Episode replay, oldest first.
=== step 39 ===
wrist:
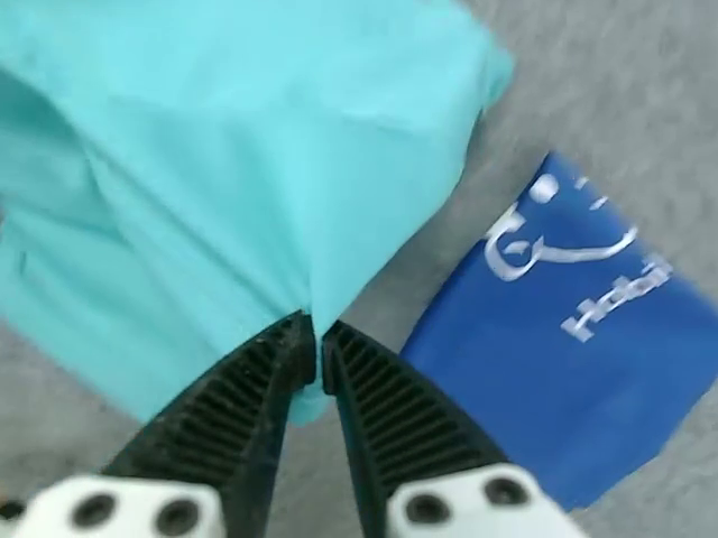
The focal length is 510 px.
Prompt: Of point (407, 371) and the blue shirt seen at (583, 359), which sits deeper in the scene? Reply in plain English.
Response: The more distant is the blue shirt seen at (583, 359).

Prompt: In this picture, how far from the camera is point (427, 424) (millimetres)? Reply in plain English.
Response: 96 mm or so.

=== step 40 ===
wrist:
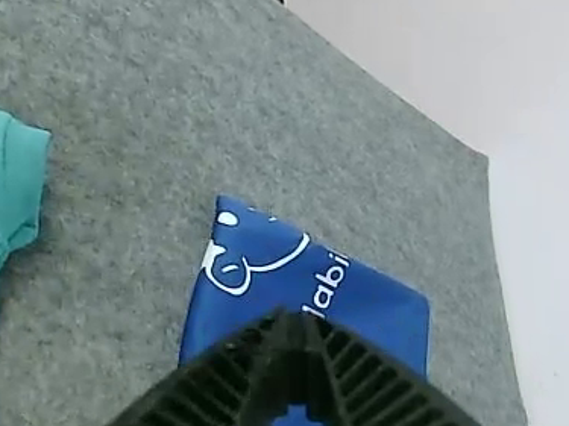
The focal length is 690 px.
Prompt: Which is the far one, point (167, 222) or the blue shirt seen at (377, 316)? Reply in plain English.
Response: the blue shirt seen at (377, 316)

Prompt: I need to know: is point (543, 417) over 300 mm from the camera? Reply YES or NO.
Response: YES

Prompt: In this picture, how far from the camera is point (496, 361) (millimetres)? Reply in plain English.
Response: Roughly 598 mm.

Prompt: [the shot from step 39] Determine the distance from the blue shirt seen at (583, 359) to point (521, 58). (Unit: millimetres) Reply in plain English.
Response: Close to 165 mm.

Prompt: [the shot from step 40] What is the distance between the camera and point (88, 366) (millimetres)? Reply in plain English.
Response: Close to 328 mm.

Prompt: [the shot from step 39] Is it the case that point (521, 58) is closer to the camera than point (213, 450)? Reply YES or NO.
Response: NO

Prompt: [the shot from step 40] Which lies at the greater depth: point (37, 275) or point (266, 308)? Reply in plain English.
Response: Point (266, 308).

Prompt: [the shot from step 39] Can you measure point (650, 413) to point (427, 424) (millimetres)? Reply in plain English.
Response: Looks like 257 mm.

